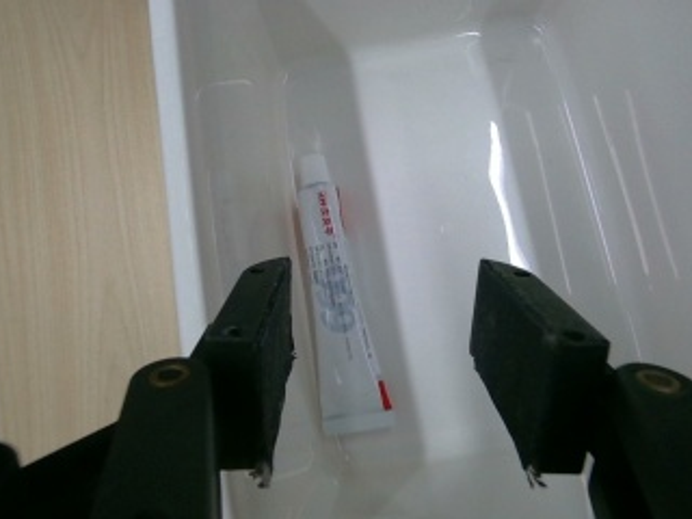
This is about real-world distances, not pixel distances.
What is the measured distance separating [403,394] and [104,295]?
16.7 cm

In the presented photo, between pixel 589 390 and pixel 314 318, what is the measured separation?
0.167 meters

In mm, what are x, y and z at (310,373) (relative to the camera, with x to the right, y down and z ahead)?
(-18, 56, 233)

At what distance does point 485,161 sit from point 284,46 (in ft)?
0.396

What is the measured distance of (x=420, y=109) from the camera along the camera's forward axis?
0.255 metres

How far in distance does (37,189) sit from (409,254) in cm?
21.4

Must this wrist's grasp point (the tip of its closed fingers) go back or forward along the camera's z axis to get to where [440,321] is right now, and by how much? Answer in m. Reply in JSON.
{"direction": "forward", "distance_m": 0.123}

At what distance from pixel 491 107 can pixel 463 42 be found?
0.041 meters

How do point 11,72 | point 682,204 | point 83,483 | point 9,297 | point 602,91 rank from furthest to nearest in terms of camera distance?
point 11,72 > point 9,297 > point 602,91 > point 682,204 > point 83,483

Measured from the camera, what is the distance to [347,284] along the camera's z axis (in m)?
0.223

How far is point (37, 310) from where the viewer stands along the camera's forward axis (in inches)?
9.94

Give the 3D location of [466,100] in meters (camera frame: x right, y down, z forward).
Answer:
(0.065, -0.086, 0.255)

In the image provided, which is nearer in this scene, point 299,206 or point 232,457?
point 232,457

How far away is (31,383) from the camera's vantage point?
0.806 feet

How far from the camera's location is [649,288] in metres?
0.224

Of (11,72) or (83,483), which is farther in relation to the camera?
(11,72)

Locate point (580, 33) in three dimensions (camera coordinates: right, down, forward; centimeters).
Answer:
(12.0, -11.6, 24.2)

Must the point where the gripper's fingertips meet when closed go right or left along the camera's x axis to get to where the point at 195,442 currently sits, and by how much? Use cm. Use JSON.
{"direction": "left", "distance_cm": 2.5}

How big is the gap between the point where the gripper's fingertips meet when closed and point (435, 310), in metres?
0.131

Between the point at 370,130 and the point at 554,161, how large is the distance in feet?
0.319

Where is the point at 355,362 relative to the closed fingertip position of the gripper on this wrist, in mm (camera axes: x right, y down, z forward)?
(-2, 41, 107)

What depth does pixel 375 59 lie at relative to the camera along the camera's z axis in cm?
26.1

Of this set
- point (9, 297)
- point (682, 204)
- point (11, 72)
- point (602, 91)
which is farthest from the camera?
point (11, 72)

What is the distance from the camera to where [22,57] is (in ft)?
0.920

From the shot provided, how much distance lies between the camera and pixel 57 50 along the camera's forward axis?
280mm

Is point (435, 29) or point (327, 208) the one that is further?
point (435, 29)

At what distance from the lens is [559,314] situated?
78 mm
